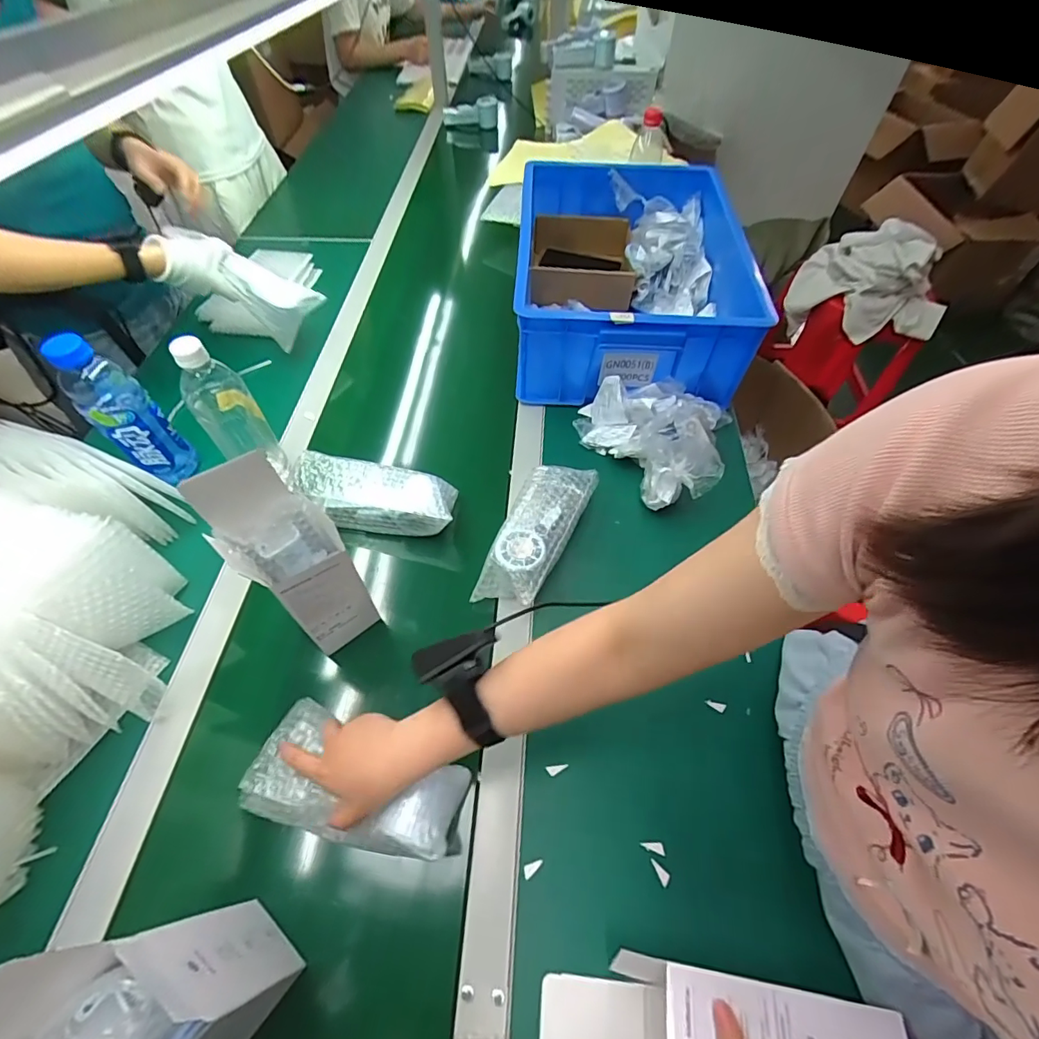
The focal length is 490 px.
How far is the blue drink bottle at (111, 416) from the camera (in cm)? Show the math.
Edges: (48, 337), (188, 477)
Real size ≈ 24.8 cm
Apparent size = sqrt((188 - 48)^2 + (477 - 337)^2) = 198 px
Distance = focal length * real size / apparent size = 490 * 24.8 / 198 = 61.4 cm
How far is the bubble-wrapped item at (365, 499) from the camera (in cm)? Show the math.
Edges: (293, 483), (453, 512)
Real size ≈ 21.0 cm
Apparent size = sqrt((453 - 293)^2 + (512 - 483)^2) = 163 px
Distance = focal length * real size / apparent size = 490 * 21.0 / 163 = 63.1 cm
